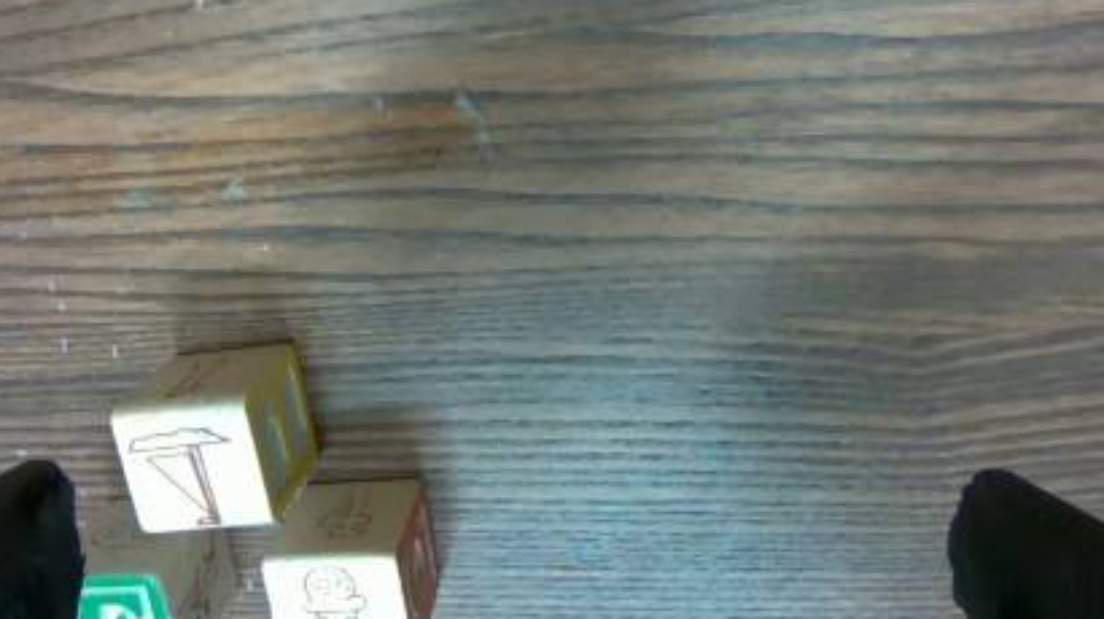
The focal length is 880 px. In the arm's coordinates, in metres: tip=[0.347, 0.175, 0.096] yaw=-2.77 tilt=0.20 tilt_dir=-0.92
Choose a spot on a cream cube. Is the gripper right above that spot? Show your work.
Cream cube: at (211, 426)
Going straight down, the gripper lands at: (564, 240)
Offset right in the image ≈ -0.071 m
Offset up in the image ≈ -0.034 m
Image right, in the arm's axes = (cos(yaw), sin(yaw)) = (cos(-2.77), sin(-2.77)) = (-0.932, -0.363)
Image up, in the arm's axes = (-sin(yaw), cos(yaw)) = (0.363, -0.932)
Move = offset right · image right + offset up · image up = -0.071 · (-0.932, -0.363) + (-0.034) · (0.363, -0.932) = (0.054, 0.057) m
New position = tip + move = (0.347, 0.175) + (0.054, 0.057) = (0.401, 0.232) m
Distance to move = √(0.054² + 0.057²) = 0.079 m
Lined up (within 0.02 m)? 0.079 ≥ 0.02, so no
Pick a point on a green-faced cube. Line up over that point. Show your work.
Green-faced cube: at (157, 577)
Going straight down, the gripper lands at: (564, 240)
Offset right in the image ≈ -0.088 m
Offset up in the image ≈ -0.071 m
Image right, in the arm's axes = (cos(yaw), sin(yaw)) = (cos(-2.77), sin(-2.77)) = (-0.932, -0.363)
Image up, in the arm's axes = (-sin(yaw), cos(yaw)) = (0.363, -0.932)
Move = offset right · image right + offset up · image up = -0.088 · (-0.932, -0.363) + (-0.071) · (0.363, -0.932) = (0.056, 0.098) m
New position = tip + move = (0.347, 0.175) + (0.056, 0.098) = (0.403, 0.273) m
Distance to move = √(0.056² + 0.098²) = 0.113 m
Lined up before the move (within 0.02 m)? 0.113 ≥ 0.02, so no
